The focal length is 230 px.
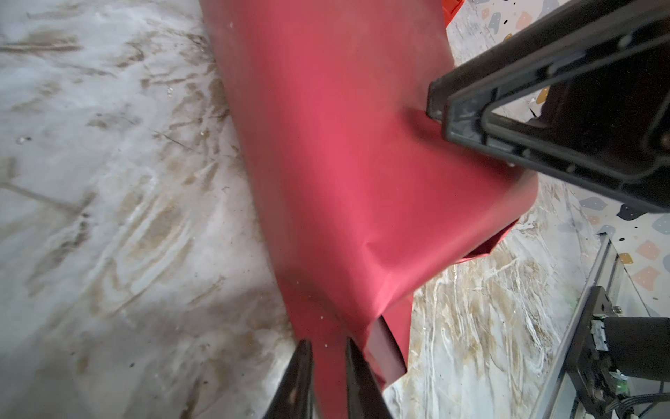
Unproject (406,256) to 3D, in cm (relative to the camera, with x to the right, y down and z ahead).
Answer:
(2.5, 1.1, 7.5)

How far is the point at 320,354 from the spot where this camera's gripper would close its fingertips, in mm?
16

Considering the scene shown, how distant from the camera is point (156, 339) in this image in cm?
10.1

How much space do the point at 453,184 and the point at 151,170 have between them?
0.143m

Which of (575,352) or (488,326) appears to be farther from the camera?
(575,352)

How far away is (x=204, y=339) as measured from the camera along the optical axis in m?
0.109

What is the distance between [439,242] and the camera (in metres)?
0.083

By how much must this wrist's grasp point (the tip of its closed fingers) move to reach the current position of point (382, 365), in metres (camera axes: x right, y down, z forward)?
(0.033, 0.033, 0.053)

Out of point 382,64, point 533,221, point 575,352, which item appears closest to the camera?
point 382,64

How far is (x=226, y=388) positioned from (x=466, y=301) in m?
0.196

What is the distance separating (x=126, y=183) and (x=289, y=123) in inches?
3.50

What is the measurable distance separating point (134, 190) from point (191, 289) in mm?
52

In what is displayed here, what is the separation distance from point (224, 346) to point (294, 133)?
97 millimetres

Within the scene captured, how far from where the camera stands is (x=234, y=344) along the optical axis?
11.4 cm

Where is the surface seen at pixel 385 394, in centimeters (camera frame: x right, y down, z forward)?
(3.4, 10.0, 14.4)

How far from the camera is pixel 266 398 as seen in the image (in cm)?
11.4

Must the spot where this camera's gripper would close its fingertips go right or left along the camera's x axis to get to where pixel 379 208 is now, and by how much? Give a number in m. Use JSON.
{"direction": "right", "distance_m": 0.017}

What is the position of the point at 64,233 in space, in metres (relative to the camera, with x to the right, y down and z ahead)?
(-0.110, 0.004, 0.096)

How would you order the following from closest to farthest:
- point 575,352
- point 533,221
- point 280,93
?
point 280,93, point 575,352, point 533,221

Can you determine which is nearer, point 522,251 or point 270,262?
point 270,262

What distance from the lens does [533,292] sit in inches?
10.70

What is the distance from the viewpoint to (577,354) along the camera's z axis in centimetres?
26.1

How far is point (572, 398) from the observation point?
0.249 metres

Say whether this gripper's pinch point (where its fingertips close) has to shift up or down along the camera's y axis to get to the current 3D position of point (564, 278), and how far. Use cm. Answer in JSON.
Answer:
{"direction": "down", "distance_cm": 2.2}

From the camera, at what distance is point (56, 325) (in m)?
0.088

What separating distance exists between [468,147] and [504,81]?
0.074 ft

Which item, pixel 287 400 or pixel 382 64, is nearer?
pixel 287 400
